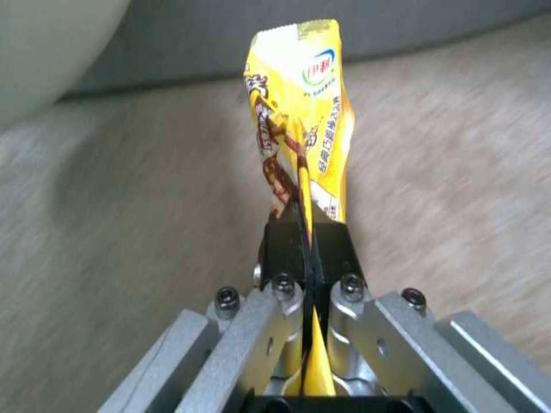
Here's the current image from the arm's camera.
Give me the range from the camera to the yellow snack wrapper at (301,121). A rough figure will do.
5 in

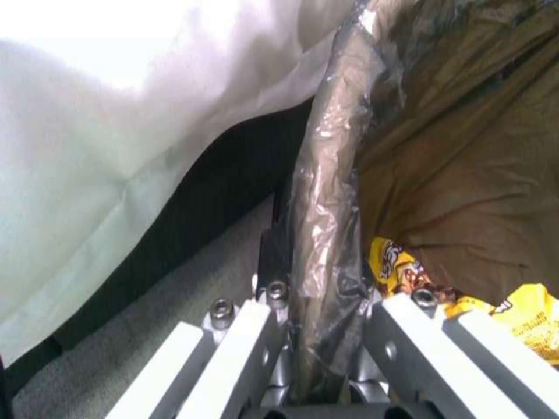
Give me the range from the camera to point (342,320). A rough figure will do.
4 in

